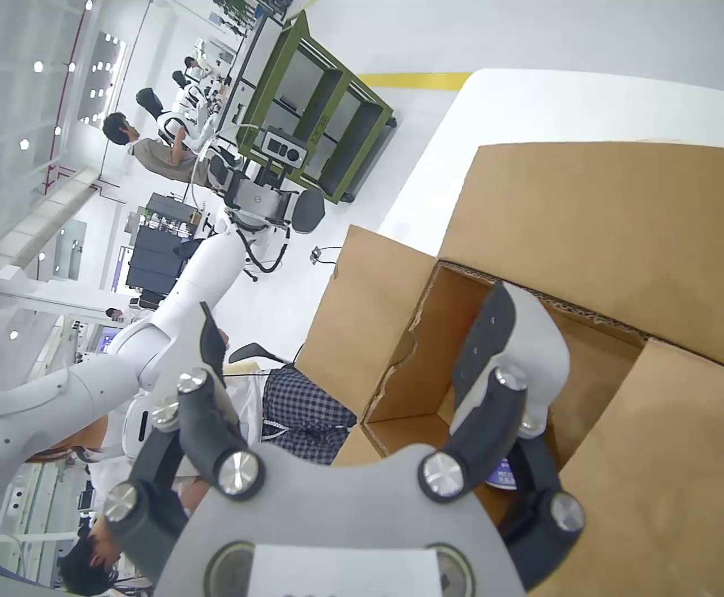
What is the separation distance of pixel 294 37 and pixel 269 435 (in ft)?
5.60

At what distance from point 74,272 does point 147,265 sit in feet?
7.41

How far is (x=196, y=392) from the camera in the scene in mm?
74

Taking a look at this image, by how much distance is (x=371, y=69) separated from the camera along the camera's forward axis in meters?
2.19

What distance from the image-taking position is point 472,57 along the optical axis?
1.40 meters

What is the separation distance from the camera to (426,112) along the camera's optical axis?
159.2 centimetres

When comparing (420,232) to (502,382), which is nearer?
(502,382)

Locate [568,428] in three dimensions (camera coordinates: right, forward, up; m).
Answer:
(0.251, 0.288, -0.159)

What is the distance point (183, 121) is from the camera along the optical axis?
91.90 inches

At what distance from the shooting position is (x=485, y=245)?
0.24m

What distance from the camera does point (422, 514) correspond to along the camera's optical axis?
1.94 inches

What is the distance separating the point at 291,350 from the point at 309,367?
5.569ft

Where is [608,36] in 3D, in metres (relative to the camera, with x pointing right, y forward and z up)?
(1.006, 0.873, 0.975)

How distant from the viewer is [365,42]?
237.4cm

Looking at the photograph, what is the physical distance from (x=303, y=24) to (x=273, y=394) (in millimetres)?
1628

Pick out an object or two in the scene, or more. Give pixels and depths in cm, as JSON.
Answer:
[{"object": "box", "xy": [566, 198], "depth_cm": 20.1}]

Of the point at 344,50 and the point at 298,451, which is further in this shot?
the point at 344,50

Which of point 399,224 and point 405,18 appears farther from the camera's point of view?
point 405,18
